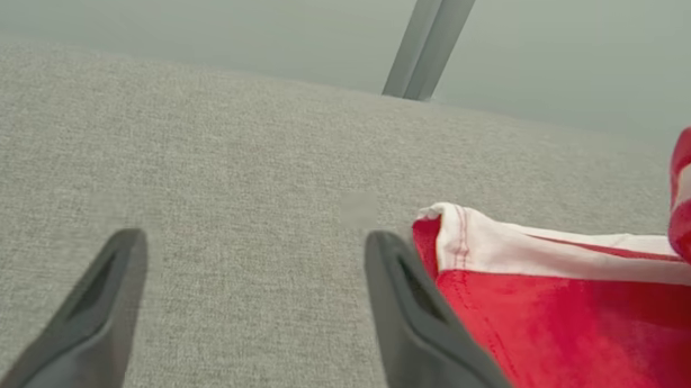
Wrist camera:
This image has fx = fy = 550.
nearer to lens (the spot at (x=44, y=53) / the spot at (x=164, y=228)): spot at (x=164, y=228)
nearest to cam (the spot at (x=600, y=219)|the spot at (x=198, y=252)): spot at (x=198, y=252)
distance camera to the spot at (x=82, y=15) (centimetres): 61.4
